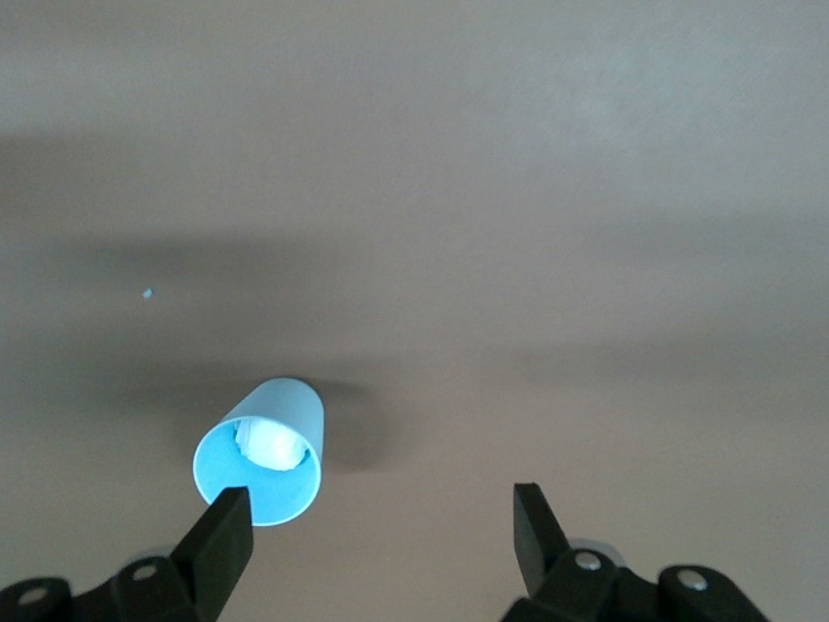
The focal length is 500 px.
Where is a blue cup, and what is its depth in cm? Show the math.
Location: (283, 404)
Edges: (227, 413), (314, 499)
Apparent size = √((314 − 227)² + (499 − 413)²) = 122 px
Real size ≈ 7.4 cm
Distance = focal length × real size ÷ apparent size = 500 × 7.4 ÷ 122 = 30.3 cm
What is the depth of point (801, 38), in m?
0.31
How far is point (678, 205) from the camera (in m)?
0.34
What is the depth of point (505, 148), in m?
0.33
